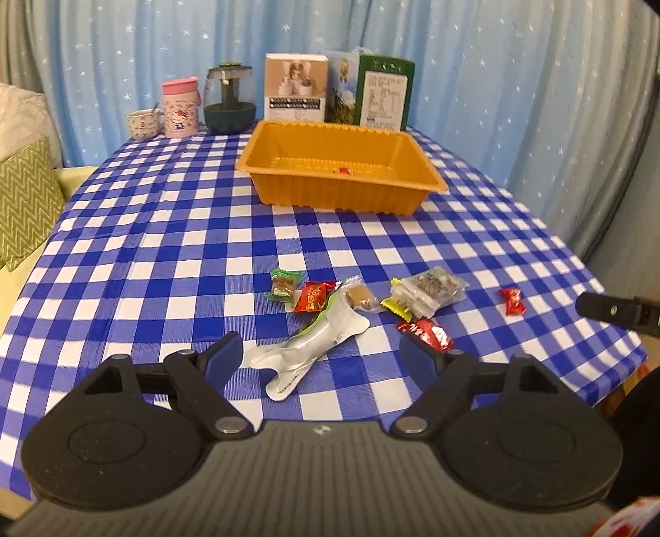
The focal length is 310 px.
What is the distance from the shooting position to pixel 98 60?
741mm

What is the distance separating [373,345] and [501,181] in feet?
3.548

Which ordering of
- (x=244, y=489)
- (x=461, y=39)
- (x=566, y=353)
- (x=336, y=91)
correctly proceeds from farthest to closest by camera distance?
(x=461, y=39)
(x=336, y=91)
(x=566, y=353)
(x=244, y=489)

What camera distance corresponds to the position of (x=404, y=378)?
0.755 ft

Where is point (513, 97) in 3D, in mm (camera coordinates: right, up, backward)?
(662, 564, -797)

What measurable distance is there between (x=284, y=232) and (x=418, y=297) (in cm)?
18.1

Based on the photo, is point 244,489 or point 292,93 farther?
point 292,93

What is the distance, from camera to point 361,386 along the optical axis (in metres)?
0.224

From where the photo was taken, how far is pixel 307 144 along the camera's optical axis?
0.515 m

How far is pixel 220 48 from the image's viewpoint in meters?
0.747

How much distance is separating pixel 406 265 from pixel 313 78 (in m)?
0.469

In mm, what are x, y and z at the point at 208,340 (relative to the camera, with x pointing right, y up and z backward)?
(-96, -67, -243)

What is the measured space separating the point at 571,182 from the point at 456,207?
878 mm

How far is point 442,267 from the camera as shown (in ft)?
1.029

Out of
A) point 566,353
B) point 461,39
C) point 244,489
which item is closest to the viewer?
point 244,489

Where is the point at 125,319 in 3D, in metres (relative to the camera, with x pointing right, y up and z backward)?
(-0.185, -0.055, -0.244)

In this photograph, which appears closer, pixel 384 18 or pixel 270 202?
pixel 270 202

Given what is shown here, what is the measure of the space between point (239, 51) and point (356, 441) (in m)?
1.004

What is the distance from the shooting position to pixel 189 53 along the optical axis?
74.6 cm

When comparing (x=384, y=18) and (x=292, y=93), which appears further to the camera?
(x=384, y=18)

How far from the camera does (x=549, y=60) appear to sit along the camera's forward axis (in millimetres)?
654

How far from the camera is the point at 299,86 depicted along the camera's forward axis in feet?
1.908

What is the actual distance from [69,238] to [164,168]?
21.9 cm
